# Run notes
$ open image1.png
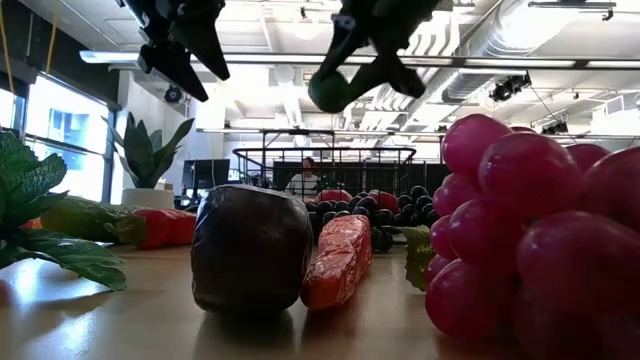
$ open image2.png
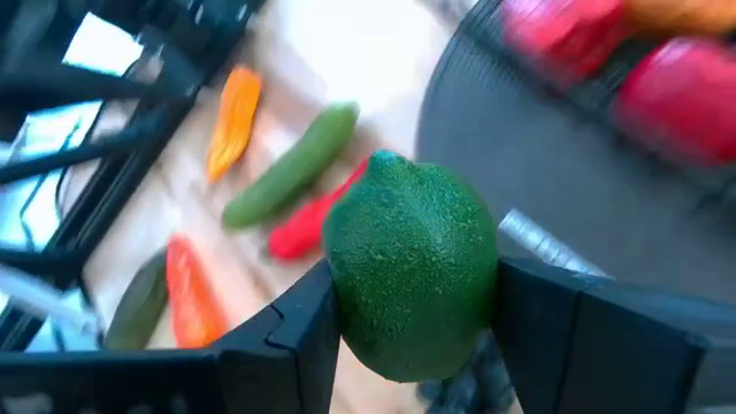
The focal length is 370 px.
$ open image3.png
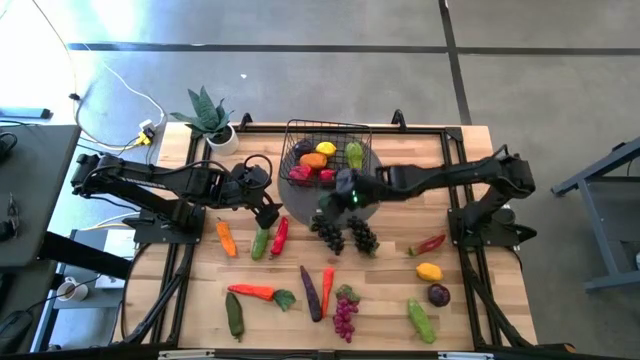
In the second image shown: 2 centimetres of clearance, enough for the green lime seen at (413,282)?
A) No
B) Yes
A
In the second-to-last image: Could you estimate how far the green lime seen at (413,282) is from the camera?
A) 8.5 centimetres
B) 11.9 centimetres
A
